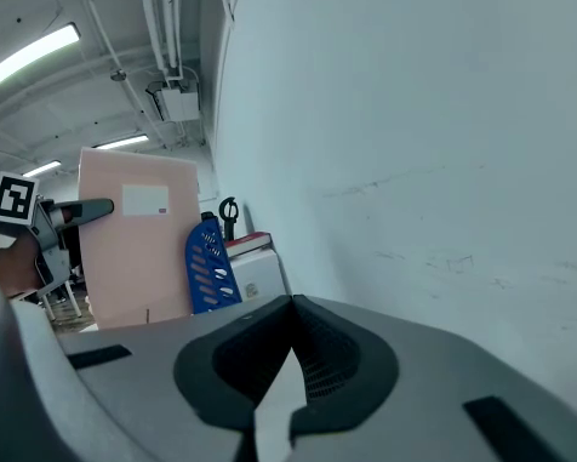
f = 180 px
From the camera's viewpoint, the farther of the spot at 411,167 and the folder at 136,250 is the folder at 136,250.
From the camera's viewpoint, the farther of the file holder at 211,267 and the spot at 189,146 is the spot at 189,146.
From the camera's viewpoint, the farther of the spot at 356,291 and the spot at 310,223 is the spot at 310,223.
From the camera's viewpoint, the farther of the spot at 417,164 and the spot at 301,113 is the spot at 301,113.
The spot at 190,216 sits 35.7cm from the camera.
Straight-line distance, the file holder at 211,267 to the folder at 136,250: 16.6cm.
